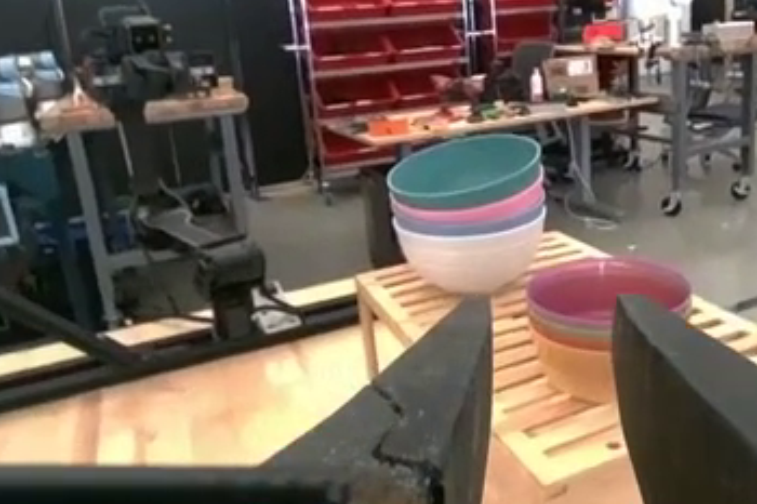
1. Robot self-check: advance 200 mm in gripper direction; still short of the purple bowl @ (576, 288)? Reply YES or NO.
YES.
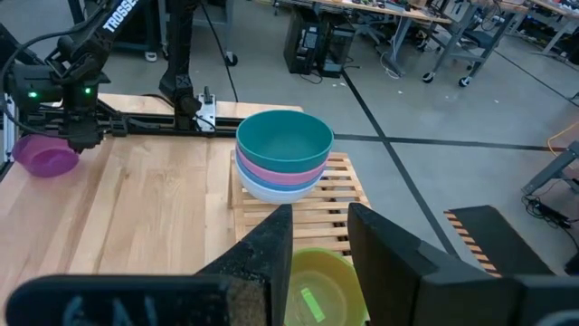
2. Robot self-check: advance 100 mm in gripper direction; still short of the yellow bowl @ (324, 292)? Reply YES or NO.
YES.
